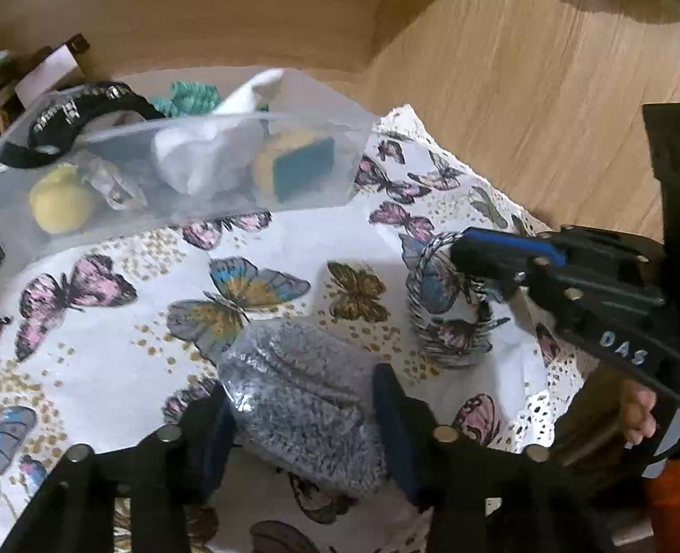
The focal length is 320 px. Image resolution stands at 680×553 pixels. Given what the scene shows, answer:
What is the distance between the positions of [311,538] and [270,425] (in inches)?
1.81

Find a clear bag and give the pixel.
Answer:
(308, 402)

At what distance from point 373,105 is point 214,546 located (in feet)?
1.854

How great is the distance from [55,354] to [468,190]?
0.326m

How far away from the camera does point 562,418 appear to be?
153 millimetres

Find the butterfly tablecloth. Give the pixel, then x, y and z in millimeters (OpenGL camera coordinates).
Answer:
(98, 350), at (-112, -34, -117)

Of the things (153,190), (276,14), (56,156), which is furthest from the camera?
(276,14)

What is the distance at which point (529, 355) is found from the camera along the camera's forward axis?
14.5cm

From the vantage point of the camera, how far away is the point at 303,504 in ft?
0.315

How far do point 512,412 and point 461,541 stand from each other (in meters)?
0.108

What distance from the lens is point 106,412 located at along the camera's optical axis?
100 millimetres

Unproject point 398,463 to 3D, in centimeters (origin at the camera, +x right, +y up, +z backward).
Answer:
(1.7, -5.1, -7.7)

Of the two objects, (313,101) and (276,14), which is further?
(276,14)

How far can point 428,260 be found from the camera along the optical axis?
21.5 centimetres

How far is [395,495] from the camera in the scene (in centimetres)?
10.4

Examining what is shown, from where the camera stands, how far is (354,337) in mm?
160

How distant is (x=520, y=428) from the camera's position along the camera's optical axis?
130mm

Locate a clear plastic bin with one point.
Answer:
[171, 162]

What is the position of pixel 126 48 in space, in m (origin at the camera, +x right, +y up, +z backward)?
(-0.248, 0.284, -0.252)

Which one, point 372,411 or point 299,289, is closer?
point 372,411
